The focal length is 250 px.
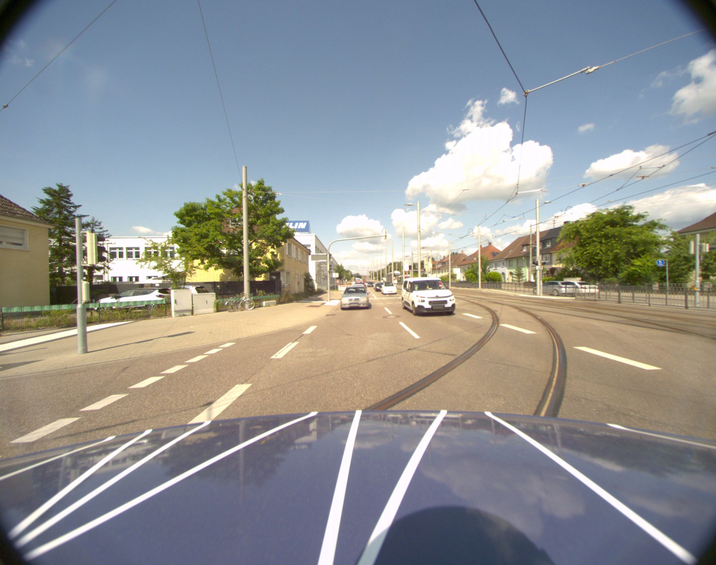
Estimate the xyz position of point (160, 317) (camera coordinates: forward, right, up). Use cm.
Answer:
(1263, -1000, -163)

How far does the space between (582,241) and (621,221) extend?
12.5ft

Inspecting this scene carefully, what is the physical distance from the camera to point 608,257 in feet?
90.9

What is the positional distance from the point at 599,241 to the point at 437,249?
707 inches

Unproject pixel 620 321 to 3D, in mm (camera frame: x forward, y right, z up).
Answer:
(8804, 9135, -1283)

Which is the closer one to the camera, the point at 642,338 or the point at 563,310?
the point at 642,338

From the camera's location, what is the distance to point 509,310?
1234 cm

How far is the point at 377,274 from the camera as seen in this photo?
3105 inches

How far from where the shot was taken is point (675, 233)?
76.1ft

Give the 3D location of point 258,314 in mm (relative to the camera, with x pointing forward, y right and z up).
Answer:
(14254, -5710, -1654)

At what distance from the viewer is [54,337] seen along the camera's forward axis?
8.99 meters

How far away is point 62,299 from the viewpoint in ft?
67.1

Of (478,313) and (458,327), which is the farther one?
(478,313)

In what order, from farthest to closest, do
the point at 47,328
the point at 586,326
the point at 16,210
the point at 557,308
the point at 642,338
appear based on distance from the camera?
the point at 16,210 → the point at 557,308 → the point at 47,328 → the point at 586,326 → the point at 642,338

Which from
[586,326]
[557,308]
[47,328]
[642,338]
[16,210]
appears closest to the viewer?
[642,338]

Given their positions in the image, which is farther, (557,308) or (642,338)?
(557,308)

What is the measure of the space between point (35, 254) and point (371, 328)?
80.4 feet

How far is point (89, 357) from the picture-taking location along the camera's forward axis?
6.62 metres

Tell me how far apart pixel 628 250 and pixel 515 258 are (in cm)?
2446

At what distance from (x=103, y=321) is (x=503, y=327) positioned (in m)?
16.7

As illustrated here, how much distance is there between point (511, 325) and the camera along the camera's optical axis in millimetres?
8525

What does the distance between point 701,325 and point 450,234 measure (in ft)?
54.6

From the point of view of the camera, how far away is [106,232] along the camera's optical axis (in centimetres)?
3446
